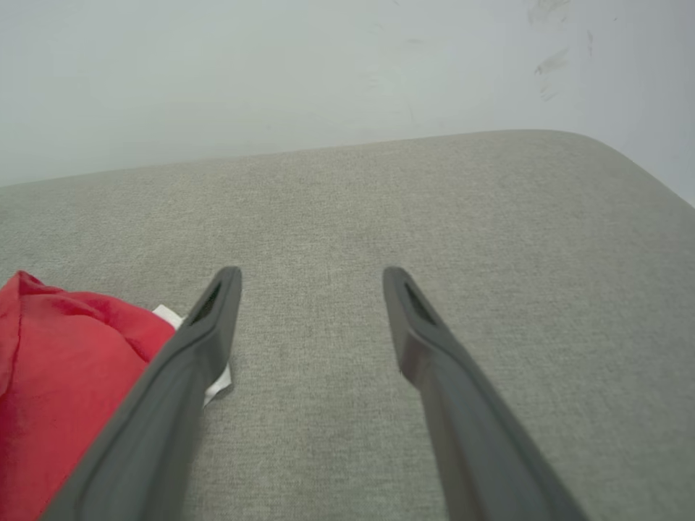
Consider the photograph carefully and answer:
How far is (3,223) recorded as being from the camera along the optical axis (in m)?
0.326

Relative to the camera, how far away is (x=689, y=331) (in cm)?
21.9

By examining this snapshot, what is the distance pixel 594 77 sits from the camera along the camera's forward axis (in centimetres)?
56.4

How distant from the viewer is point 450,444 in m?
0.069

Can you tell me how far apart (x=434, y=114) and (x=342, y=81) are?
0.157 meters

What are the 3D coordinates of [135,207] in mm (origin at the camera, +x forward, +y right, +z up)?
(329, -210, 53)

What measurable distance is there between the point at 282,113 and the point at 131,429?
1.871ft

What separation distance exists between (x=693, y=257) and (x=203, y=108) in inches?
23.46

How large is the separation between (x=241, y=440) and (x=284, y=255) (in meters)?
0.132

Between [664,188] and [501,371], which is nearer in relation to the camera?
[501,371]

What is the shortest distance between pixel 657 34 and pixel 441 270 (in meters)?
0.582

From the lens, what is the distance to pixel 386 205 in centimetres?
31.1

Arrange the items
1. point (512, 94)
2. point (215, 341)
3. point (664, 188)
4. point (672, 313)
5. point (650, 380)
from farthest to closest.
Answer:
1. point (512, 94)
2. point (664, 188)
3. point (672, 313)
4. point (650, 380)
5. point (215, 341)

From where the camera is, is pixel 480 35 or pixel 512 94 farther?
pixel 512 94

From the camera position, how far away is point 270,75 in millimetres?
519

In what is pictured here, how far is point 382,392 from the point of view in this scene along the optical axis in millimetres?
192

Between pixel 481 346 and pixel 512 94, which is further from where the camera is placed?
pixel 512 94

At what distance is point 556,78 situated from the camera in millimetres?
561

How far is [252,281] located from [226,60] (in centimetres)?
41.4

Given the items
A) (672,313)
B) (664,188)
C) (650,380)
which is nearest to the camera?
(650,380)

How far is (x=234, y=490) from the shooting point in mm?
160

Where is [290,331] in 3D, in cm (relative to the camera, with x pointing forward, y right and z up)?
(21.7, -3.5, -4.4)

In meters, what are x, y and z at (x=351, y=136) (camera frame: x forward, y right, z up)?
(0.592, 0.006, 0.208)
